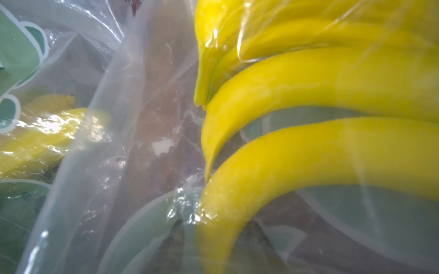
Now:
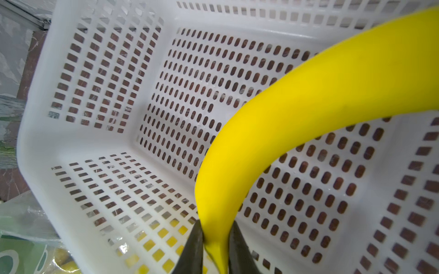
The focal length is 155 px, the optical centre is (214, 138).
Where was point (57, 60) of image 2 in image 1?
out of view
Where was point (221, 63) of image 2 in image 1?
out of view
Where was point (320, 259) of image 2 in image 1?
out of view
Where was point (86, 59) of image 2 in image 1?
out of view
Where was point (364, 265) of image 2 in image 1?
out of view
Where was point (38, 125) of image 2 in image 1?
out of view
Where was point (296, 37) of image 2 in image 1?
out of view
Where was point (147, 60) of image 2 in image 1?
out of view
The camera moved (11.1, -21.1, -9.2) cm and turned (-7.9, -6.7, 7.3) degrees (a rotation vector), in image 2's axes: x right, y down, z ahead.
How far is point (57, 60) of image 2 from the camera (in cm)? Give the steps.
Same point in image 1: out of view, so can't triangulate
Estimated depth ≈ 15.3 cm
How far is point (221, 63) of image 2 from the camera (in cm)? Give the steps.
Same point in image 1: out of view, so can't triangulate
Estimated depth ≈ 18.8 cm
